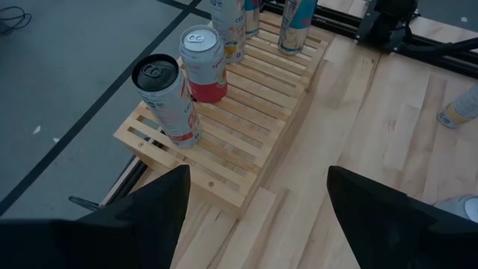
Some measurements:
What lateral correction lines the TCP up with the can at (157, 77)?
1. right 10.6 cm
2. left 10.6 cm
2.
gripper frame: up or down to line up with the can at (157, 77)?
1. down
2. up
2.
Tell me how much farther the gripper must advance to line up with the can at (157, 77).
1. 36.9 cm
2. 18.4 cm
2.
